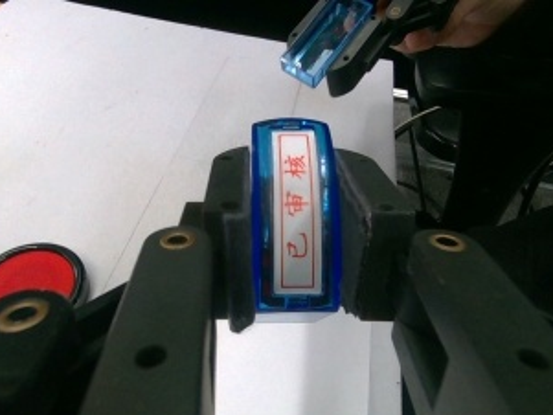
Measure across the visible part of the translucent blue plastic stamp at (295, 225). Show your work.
Physical size: about 5.4 cm
Opposite edges: (292, 119), (299, 319)
Size in the image = sqrt((299 - 292)^2 + (319 - 119)^2) = 200 px
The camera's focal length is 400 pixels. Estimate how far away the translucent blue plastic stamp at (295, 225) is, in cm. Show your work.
Depth = focal length * physical size / size in the image = 400 * 5.4 / 200 = 10.8 cm
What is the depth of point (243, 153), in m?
0.114
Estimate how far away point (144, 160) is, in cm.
34.7
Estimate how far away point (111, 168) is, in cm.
33.8
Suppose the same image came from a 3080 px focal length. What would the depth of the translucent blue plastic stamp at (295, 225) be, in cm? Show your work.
Depth = focal length * physical size / size in the image = 3080 * 5.4 / 200 = 83.2 cm
